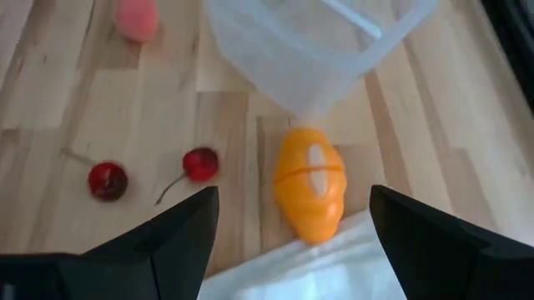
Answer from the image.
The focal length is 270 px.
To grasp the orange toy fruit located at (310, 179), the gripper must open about 41 mm.
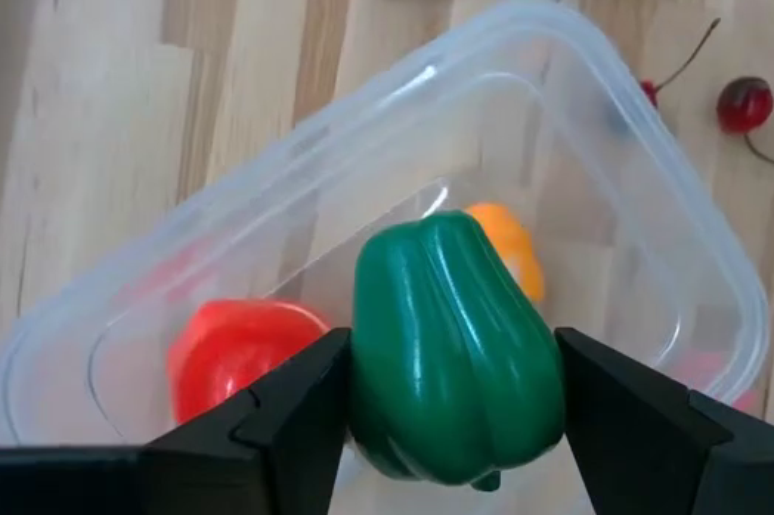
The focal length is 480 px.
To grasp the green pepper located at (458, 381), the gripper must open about 39 mm.
